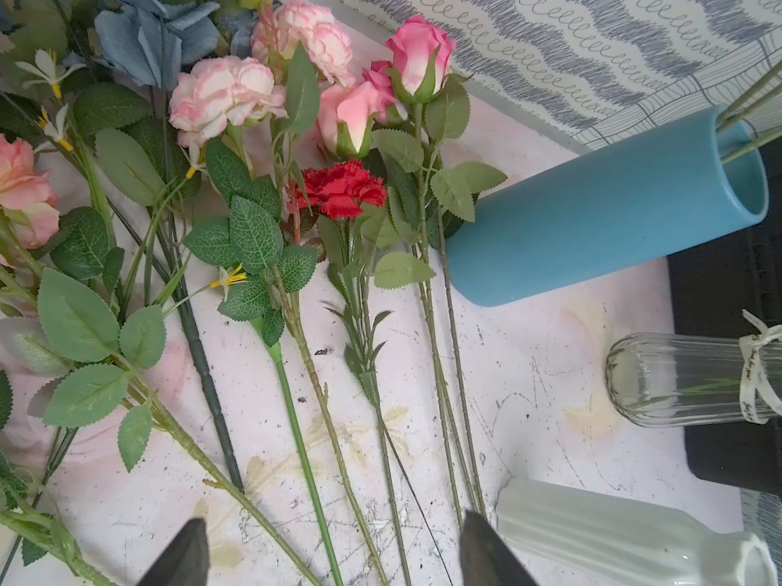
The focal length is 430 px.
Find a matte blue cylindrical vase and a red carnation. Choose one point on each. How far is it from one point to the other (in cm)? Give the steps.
Matte blue cylindrical vase: at (649, 196), depth ≈ 26.9 cm
Red carnation: at (341, 186), depth ≈ 30.5 cm
Difference in the image plane ≈ 19.2 cm
Depth difference = 30.5 − 26.9 = 3.6 cm
Total distance = √(difference in the image plane² + depth difference²) = √(19.2² + 3.6²) = 19.5 cm
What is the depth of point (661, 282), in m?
0.62
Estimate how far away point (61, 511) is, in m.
0.25
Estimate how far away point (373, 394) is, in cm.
34.7
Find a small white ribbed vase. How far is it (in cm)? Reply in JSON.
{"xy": [636, 543], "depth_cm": 29.7}
